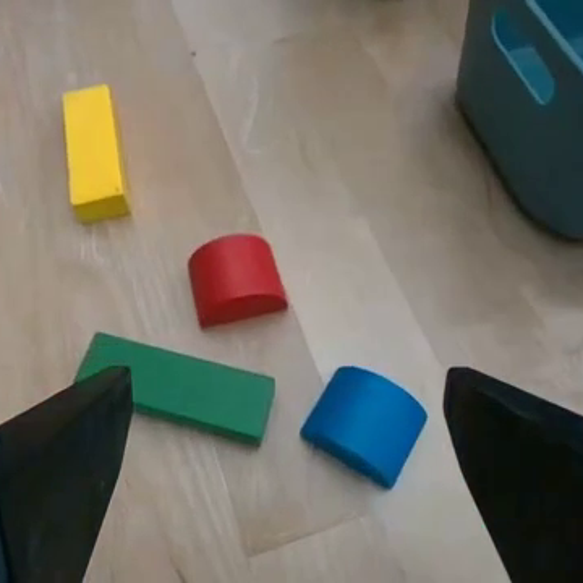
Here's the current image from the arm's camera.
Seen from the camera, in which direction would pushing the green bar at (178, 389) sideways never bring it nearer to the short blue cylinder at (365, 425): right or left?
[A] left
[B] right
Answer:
A
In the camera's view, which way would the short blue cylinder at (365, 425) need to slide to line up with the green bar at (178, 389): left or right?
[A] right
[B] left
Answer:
B
